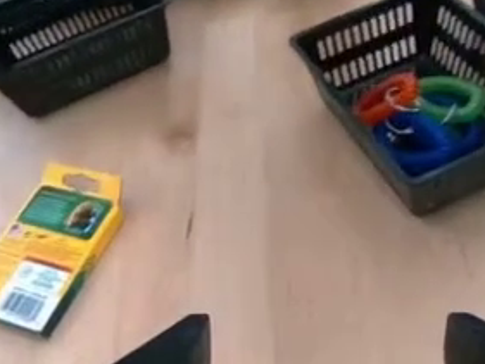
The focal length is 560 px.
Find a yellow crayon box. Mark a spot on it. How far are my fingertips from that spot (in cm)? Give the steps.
Where the fingertips would meet: at (335, 339), depth ≈ 10.9 cm
Yellow crayon box: at (21, 287), depth ≈ 34.6 cm
Ahead = object depth - fingertip depth = 34.6 - 10.9 = 23.7 cm
Right of the fingertips ≈ -17.1 cm
Down from the fingertips ≈ 0.9 cm
Total distance = √(ahead² + right² + down²) = √(23.7² + (-17.1)² + 0.9²) = 29.2 cm
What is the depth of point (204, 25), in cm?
49.7
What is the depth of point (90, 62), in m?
0.439
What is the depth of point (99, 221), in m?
0.367
